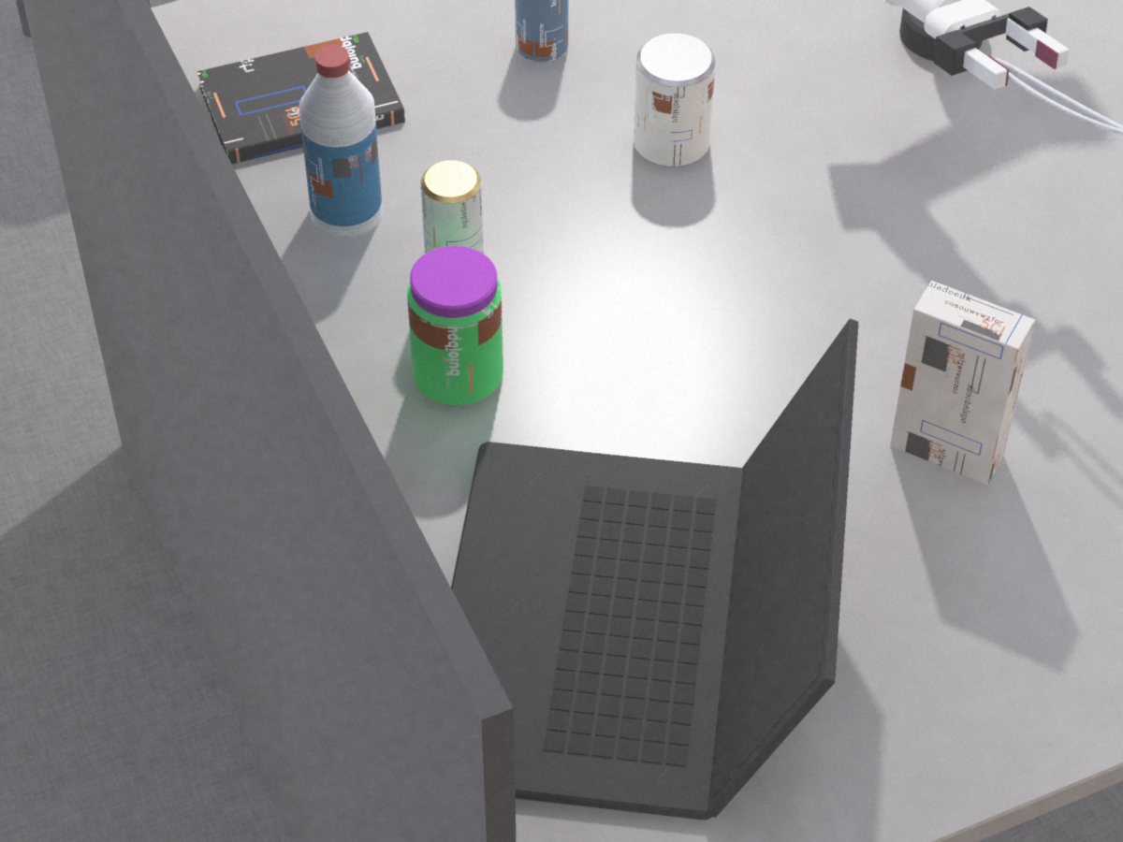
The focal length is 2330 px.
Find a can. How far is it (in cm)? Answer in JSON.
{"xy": [674, 99], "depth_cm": 216.3}
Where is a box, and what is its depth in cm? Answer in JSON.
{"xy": [960, 381], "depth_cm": 190.9}
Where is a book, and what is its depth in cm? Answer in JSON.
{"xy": [274, 92], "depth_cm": 227.4}
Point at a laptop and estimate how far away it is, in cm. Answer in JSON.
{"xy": [662, 603], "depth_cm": 188.7}
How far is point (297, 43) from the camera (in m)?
2.348
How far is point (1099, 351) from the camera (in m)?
2.082
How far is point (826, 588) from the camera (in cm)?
166.4
